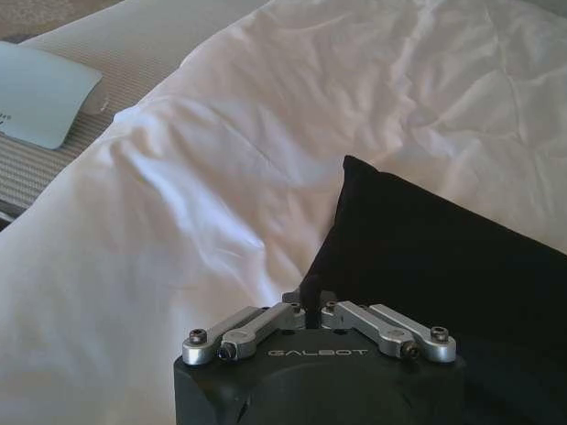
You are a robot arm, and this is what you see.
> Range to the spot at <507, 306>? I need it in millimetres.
Around 292 millimetres
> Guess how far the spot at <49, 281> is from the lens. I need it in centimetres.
Around 20.5 centimetres
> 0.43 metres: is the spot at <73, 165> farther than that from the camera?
No
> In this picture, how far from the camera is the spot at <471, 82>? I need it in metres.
Around 0.615 metres
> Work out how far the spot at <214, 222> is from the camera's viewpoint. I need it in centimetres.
Around 29.0 centimetres
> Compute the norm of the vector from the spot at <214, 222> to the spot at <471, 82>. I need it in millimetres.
Around 549 millimetres
